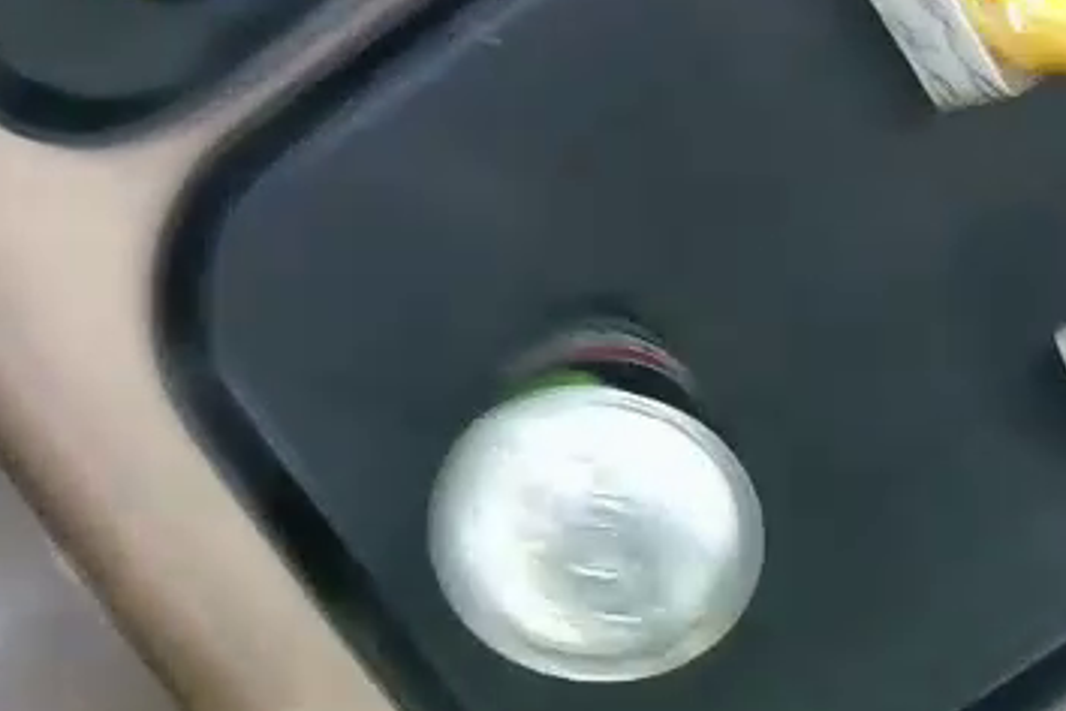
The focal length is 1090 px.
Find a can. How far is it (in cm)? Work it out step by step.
Pixel: (597, 513)
Edge pixels: (512, 397), (677, 666)
Span in the image = √((677 - 512)² + (666 - 397)²) = 316 px
True span ≈ 5.5 cm
Depth = focal length · true span / span in the image = 1090 · 5.5 / 316 = 19.0 cm
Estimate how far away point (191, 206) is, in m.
0.28
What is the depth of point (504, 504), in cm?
18.1
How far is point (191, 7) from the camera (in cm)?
26.2
